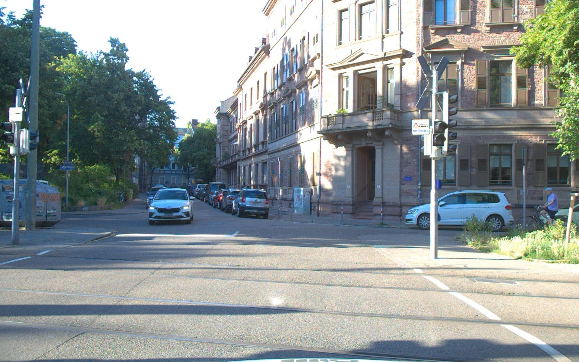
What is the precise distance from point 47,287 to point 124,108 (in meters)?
35.3

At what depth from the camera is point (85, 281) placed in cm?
767

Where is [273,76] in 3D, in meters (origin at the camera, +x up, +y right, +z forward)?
(8.36, -1.74, 42.07)

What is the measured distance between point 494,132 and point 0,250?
70.5ft

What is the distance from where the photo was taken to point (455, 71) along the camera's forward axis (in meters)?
24.7

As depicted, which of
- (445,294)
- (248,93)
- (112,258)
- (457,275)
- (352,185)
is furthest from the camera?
(248,93)

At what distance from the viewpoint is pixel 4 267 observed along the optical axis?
9.32 metres

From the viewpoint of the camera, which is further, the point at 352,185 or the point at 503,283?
the point at 352,185

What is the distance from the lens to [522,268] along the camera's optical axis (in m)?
9.68

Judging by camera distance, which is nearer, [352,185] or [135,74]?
[352,185]

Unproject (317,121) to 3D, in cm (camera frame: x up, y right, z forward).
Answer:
(335, 142, 3006)

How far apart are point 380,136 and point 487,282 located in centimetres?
1858

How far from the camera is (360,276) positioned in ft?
28.3

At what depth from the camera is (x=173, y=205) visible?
66.7 ft

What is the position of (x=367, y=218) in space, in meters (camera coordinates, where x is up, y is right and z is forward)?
(-2.11, 4.01, 26.55)

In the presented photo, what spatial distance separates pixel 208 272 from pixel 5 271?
144 inches

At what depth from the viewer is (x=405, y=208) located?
997 inches

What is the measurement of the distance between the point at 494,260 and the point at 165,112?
37161 mm

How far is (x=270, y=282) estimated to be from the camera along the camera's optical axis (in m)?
8.10

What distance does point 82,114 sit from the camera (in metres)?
44.5

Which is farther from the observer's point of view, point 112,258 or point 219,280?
point 112,258

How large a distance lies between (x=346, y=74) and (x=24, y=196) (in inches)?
708

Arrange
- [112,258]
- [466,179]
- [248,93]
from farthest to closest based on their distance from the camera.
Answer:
1. [248,93]
2. [466,179]
3. [112,258]
